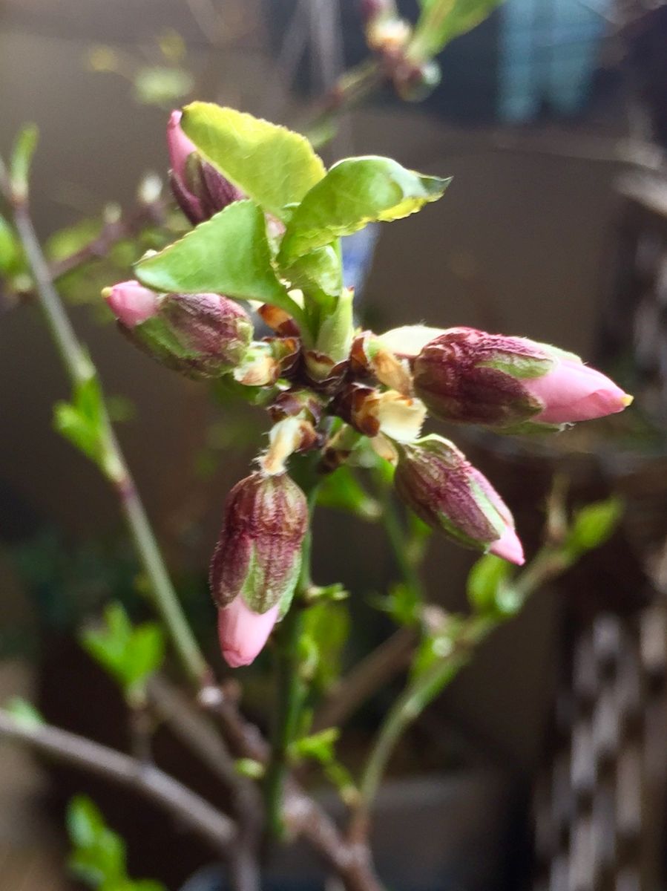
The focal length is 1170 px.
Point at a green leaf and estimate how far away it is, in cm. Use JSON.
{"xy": [355, 202], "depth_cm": 6.6}
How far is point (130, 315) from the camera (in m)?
0.07
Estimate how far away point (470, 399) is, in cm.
7.5
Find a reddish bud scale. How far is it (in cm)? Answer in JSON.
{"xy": [260, 543], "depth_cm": 7.4}
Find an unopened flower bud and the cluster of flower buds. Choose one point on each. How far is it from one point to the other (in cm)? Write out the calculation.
Unopened flower bud: pixel (510, 382), depth ≈ 7.3 cm
Cluster of flower buds: pixel (358, 405), depth ≈ 7.8 cm
Gap across the image ≈ 1.0 cm
Depth gap = 7.8 - 7.3 = 0.5 cm
Straight-line distance = √(gap across the image² + depth gap²) = √(1.0² + 0.5²) = 1.1 cm
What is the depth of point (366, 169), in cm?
6.5
